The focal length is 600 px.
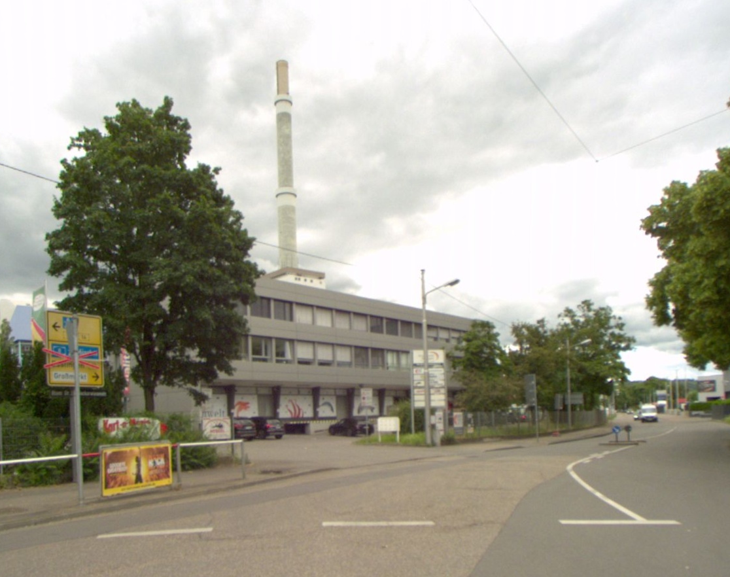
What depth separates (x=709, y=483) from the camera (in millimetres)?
13618

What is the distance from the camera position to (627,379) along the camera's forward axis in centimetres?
6722

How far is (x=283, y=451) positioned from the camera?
28.6 metres

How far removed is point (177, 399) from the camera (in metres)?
41.4

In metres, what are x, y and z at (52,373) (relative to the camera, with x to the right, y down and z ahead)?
(-7.19, 1.90, 13.04)

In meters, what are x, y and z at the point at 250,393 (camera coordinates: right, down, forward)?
(-9.49, 8.60, 47.75)

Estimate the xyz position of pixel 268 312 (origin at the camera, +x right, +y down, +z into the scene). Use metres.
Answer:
(-8.50, 2.18, 51.69)

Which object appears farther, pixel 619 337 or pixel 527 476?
pixel 619 337

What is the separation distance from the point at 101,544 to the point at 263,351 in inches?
1765

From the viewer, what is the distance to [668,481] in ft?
45.6

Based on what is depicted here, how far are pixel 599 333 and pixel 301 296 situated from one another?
3706 cm

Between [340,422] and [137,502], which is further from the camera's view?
[340,422]

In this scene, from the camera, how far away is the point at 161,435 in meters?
16.2

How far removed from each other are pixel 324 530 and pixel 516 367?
147 feet

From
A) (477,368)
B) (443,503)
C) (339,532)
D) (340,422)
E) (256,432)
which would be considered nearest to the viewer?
(339,532)

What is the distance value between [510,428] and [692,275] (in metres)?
23.0

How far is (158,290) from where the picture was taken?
17.5 meters

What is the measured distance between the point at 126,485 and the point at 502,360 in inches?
1445

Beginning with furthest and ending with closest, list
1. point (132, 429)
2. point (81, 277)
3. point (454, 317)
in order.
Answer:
1. point (454, 317)
2. point (81, 277)
3. point (132, 429)

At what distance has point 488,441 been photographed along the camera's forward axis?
1457 inches

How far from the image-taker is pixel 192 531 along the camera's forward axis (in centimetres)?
804

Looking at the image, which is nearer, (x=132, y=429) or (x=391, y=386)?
(x=132, y=429)

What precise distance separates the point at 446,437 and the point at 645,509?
2254 centimetres
